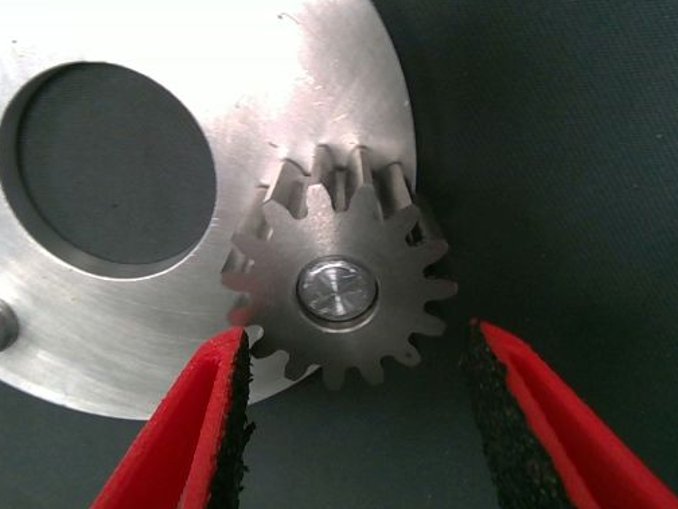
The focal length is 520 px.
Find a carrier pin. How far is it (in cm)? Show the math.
Location: (336, 288)
Edges: (296, 290), (377, 290)
Size in pixels = 377 - 296 = 81 px
True size: about 1.4 cm
Distance from the camera = focal length * true size / size in pixels = 520 * 1.4 / 81 = 9.0 cm
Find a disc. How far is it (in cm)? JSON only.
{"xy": [214, 7], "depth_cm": 10.0}
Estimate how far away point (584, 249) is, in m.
0.123
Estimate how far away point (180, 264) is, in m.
0.121
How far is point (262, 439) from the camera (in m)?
0.146
